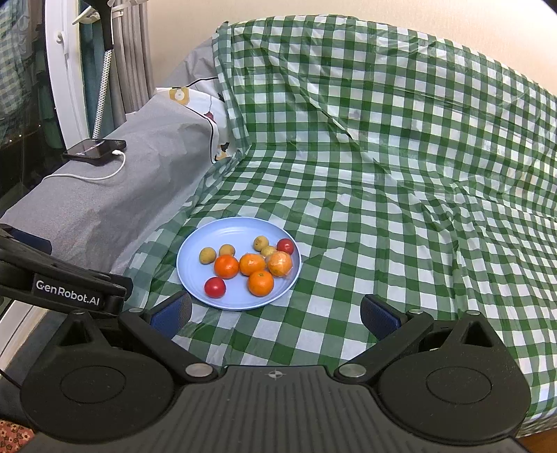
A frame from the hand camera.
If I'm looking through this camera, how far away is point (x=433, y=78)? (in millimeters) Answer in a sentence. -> Seen from the camera, point (x=433, y=78) lies at a depth of 528 millimeters.
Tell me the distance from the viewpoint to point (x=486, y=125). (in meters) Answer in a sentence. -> Measured from the camera, point (x=486, y=125) is 0.527 meters away.
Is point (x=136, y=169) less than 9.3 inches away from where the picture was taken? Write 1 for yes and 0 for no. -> 0
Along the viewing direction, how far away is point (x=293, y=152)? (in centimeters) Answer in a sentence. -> In camera coordinates, point (x=293, y=152) has a depth of 70.6 centimeters.
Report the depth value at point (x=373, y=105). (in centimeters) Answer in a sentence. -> The estimated depth of point (x=373, y=105) from the camera is 61.6 centimeters.
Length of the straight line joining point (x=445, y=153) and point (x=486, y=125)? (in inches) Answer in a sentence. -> The estimated distance from point (x=486, y=125) to point (x=445, y=153) is 6.9 inches.
